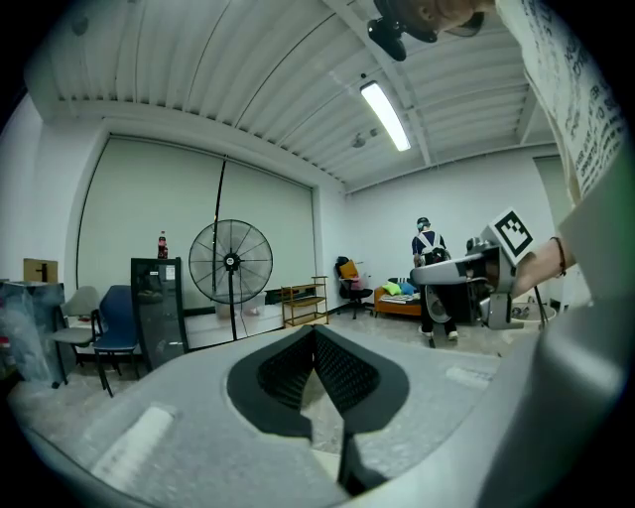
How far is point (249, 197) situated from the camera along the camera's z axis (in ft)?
6.801

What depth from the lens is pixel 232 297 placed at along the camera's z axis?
129.4 centimetres

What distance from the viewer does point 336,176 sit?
3.124 metres

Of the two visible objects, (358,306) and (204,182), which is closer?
(204,182)

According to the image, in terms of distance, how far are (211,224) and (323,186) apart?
2408 millimetres

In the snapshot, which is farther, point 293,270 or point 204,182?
point 293,270

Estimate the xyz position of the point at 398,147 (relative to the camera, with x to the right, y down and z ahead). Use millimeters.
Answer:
(1174, -1460, 1661)

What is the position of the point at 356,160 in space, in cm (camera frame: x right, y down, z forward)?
(82.7, -177.4, 255.2)

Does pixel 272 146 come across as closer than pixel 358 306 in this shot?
Yes

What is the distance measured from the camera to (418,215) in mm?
2477

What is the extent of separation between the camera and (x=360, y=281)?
258.4cm

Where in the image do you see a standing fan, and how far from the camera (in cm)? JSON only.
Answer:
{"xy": [230, 263], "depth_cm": 125.6}

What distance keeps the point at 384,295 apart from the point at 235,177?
3077 mm

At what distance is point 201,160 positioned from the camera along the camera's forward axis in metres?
1.576

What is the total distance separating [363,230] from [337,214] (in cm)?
68.1

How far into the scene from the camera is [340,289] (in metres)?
2.926

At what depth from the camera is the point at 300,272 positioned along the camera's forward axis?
102.04 inches

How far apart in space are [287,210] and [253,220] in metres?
0.666
